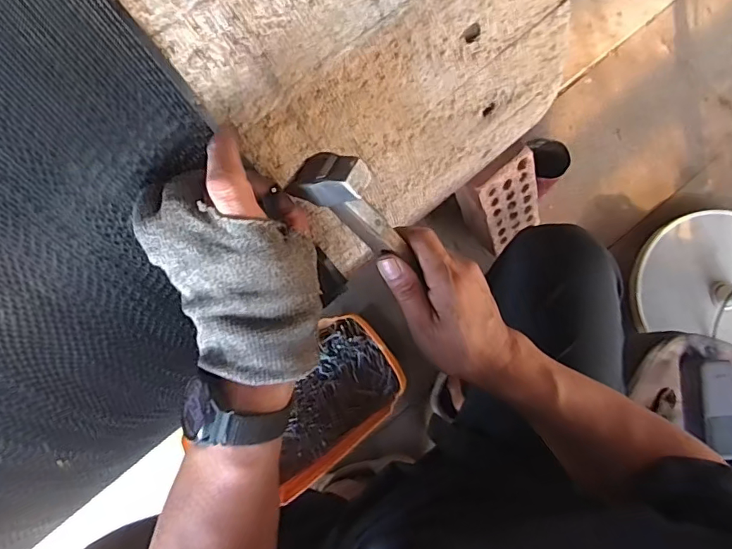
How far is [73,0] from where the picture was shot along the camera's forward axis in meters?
0.311

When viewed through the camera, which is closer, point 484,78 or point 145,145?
point 145,145

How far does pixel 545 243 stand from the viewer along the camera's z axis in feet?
1.810

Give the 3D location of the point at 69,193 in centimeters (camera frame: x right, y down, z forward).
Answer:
(-18.7, -5.2, 34.2)

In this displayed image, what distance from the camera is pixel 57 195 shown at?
340 mm

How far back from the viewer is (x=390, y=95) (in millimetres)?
406

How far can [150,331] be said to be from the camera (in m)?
0.418

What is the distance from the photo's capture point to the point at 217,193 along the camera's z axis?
0.979 ft

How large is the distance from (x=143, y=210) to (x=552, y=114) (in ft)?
2.845

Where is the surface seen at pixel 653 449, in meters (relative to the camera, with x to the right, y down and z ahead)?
(0.233, 0.141, 0.388)

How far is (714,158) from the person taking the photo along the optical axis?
37.14 inches

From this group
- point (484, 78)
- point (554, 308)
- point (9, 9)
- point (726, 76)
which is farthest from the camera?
point (726, 76)

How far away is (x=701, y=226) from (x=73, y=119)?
98.8cm

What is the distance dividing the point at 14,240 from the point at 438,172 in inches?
13.73

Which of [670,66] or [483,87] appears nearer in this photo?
[483,87]

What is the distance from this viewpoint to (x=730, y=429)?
2.071ft

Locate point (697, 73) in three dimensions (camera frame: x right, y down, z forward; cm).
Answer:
(65.7, -39.8, 94.4)

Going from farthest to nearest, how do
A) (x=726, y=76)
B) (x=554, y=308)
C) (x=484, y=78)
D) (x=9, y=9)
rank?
1. (x=726, y=76)
2. (x=554, y=308)
3. (x=484, y=78)
4. (x=9, y=9)

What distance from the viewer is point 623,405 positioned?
0.408 metres

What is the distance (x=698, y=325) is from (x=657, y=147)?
360mm

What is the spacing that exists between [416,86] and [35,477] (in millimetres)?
452

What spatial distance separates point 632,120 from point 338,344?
2.647 feet

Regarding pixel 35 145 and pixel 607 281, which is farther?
pixel 607 281
